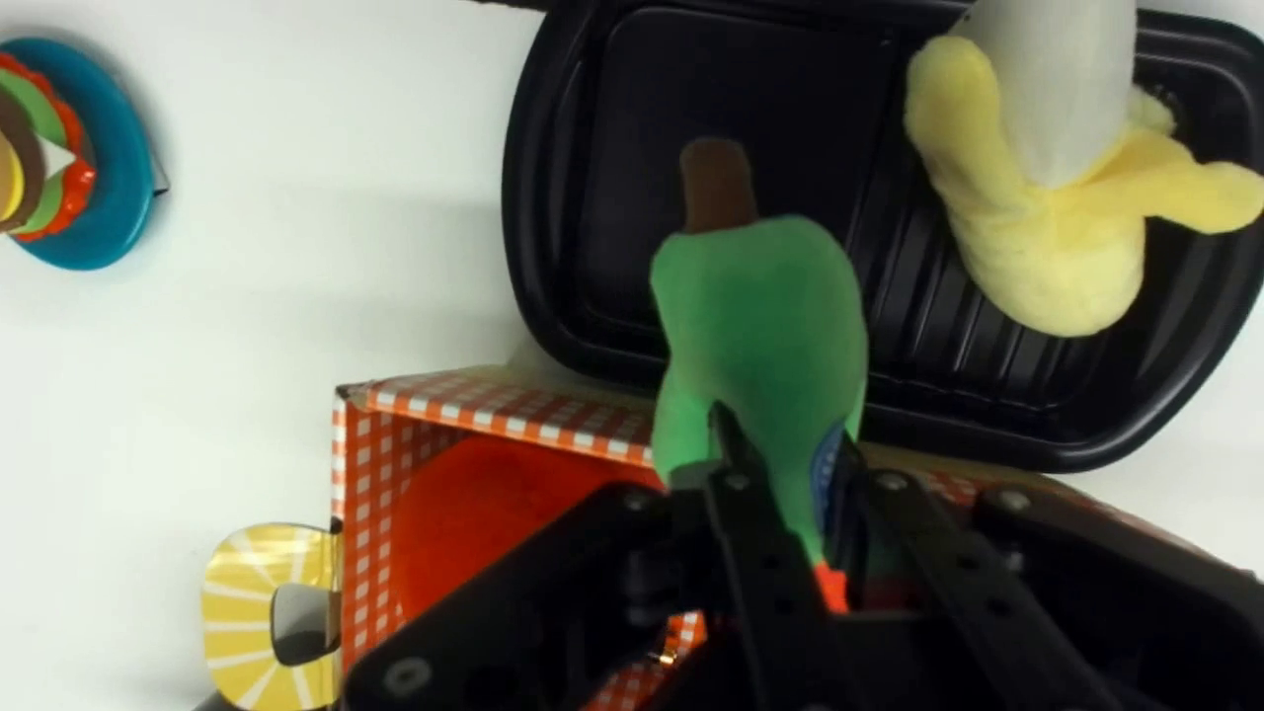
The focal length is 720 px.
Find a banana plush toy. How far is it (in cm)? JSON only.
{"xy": [1060, 164], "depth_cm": 19.4}
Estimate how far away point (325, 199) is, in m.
0.31
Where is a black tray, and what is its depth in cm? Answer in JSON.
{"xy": [652, 75], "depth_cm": 27.0}
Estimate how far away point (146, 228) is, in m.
0.33
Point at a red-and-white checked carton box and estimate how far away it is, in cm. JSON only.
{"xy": [392, 408], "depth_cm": 22.2}
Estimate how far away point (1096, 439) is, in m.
0.26
